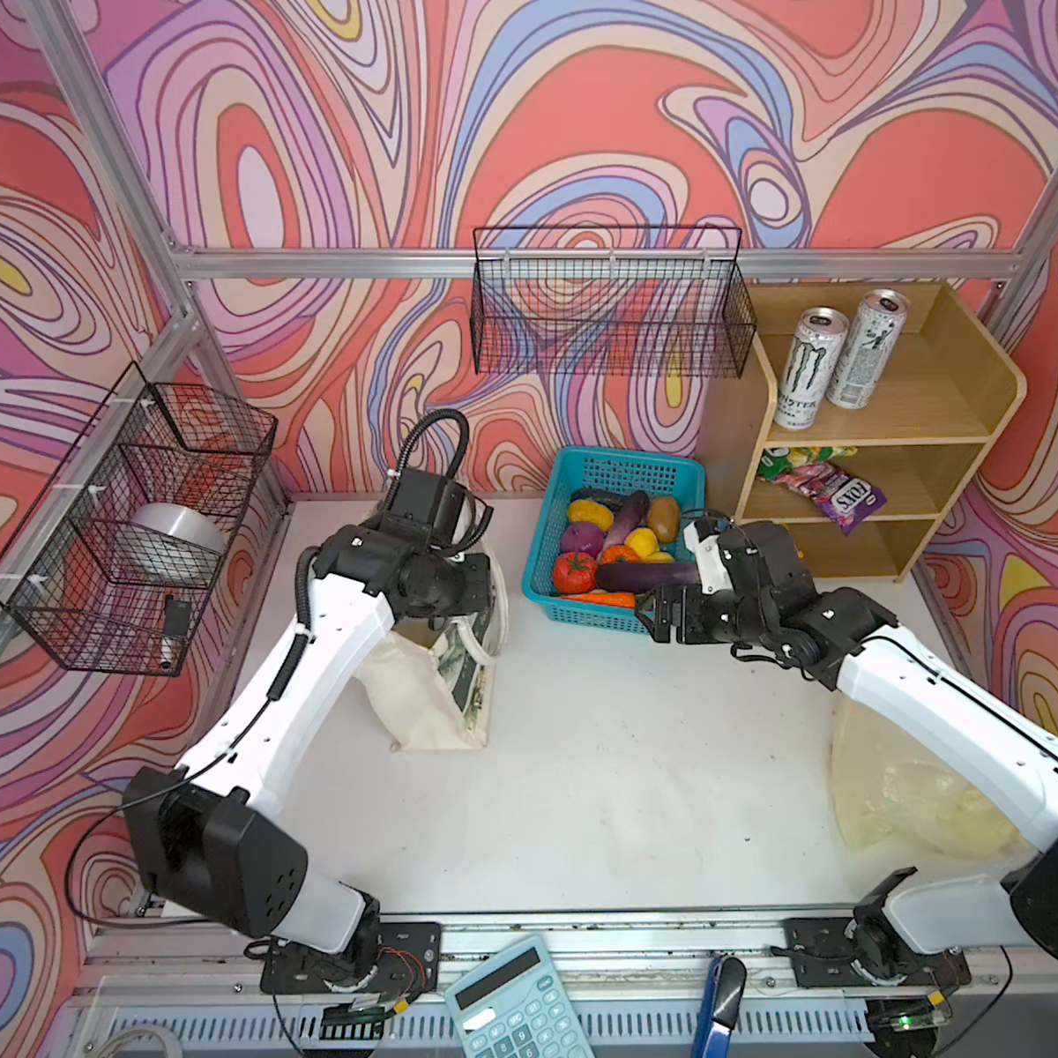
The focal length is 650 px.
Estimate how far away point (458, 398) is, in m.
1.126
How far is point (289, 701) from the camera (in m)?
0.455
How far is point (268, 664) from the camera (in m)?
0.474
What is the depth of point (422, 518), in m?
0.597
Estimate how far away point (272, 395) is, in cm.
110.4
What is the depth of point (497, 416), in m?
1.145
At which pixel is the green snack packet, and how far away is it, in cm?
(774, 462), 97.2 cm
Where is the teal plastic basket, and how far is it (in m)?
(681, 477), 1.172 m
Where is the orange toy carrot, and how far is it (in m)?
(599, 597), 1.002 m
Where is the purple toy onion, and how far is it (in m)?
(581, 537), 1.089 m
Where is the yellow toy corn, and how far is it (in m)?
(582, 510), 1.157 m
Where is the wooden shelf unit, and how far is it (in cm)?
(816, 456), 98.3 cm
